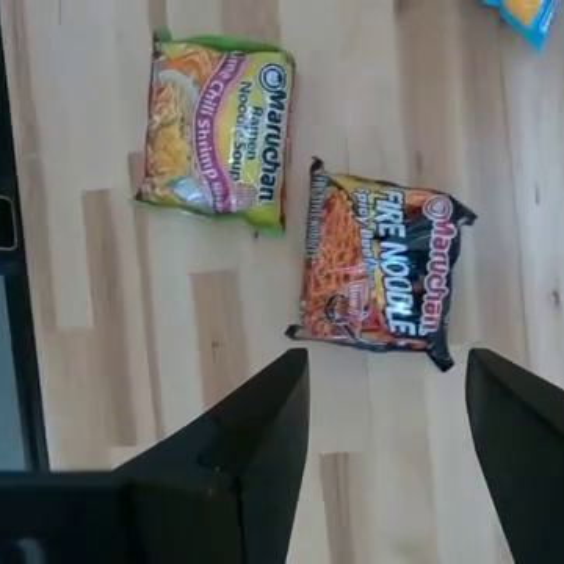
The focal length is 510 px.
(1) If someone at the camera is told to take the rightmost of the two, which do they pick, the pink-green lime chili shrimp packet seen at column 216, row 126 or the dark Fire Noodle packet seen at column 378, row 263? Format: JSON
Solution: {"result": "the dark Fire Noodle packet"}
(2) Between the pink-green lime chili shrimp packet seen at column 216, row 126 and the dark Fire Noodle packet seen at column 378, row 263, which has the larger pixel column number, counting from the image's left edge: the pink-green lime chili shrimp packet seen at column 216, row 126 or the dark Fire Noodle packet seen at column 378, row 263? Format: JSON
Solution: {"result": "the dark Fire Noodle packet"}
